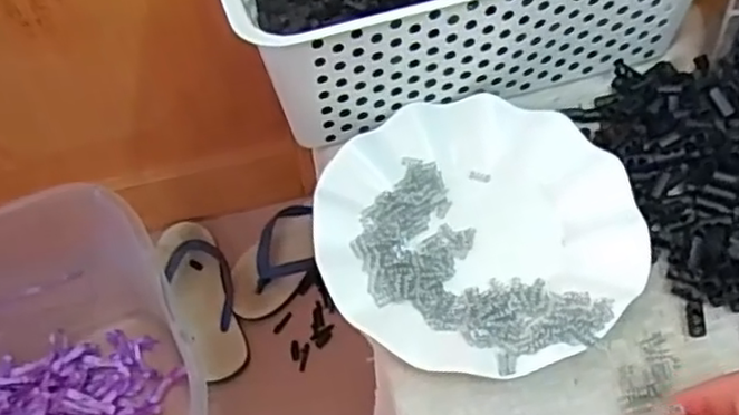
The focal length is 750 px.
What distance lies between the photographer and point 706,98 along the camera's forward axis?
451 mm

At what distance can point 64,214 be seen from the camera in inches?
39.32

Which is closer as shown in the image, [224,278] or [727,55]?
[727,55]

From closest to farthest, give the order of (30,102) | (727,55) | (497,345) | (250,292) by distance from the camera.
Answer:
(497,345)
(727,55)
(30,102)
(250,292)

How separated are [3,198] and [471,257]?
680mm

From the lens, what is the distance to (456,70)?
0.465 meters

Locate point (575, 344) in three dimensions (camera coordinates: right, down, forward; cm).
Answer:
(10.7, 7.1, 39.0)

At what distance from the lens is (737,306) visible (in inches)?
16.46

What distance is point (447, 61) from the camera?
457 mm

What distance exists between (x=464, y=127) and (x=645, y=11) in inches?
5.23

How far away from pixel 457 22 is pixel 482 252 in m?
0.134

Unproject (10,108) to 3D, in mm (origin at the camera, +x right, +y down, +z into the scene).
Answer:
(-391, -108, 820)

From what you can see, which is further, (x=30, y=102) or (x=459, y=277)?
(x=30, y=102)

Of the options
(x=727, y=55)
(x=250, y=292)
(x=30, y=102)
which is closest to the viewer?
(x=727, y=55)

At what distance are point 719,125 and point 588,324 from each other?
15.3cm

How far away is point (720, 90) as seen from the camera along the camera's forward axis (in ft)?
1.458

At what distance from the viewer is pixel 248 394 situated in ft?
2.994

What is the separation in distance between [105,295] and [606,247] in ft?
2.375

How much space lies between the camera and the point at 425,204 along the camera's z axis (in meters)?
0.462

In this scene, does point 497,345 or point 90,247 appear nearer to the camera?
point 497,345

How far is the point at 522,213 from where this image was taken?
1.497ft

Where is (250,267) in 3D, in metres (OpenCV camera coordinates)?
(-0.156, 0.078, 0.987)

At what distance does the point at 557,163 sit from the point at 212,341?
0.596 m
